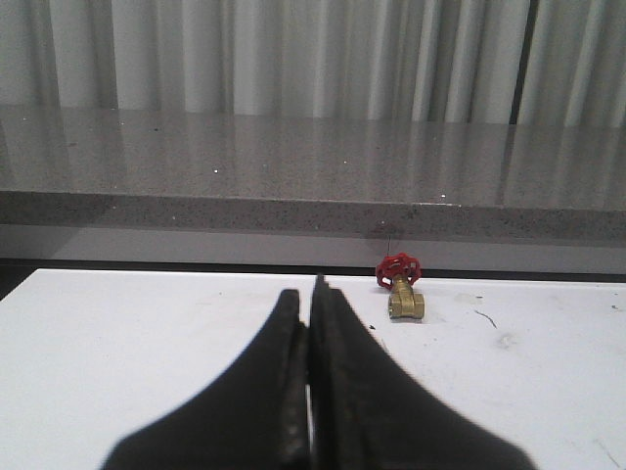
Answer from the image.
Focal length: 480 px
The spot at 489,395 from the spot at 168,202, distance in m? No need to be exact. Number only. 0.39
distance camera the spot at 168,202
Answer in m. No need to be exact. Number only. 0.56
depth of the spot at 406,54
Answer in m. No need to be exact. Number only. 1.14
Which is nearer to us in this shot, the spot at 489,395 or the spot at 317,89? spot at 489,395
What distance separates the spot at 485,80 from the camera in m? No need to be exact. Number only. 1.16
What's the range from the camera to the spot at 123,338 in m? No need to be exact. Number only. 0.45
